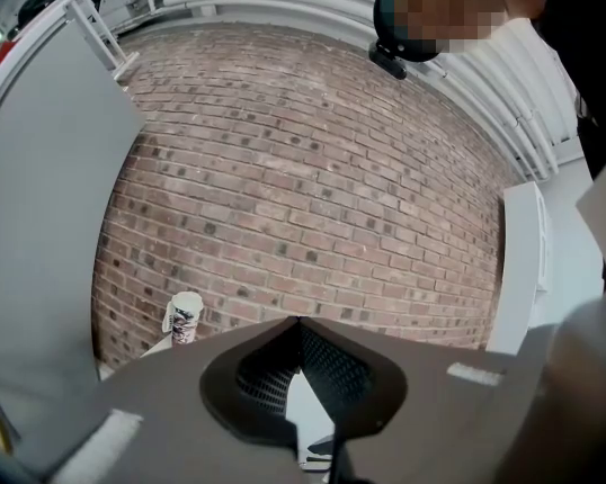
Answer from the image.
Of the spot at [237, 304] and the spot at [373, 274], the lower depth value goes to the spot at [237, 304].
By my estimate, the spot at [346, 158] is 60.4 centimeters from the camera.
A straight line from the spot at [237, 304] to the spot at [346, 158] would be 65.6 centimeters long.
Looking through the camera, the spot at [272, 274] is about 54.1 centimeters away.
The distance from the camera to the spot at [244, 270] comes out to 52.7 centimeters.
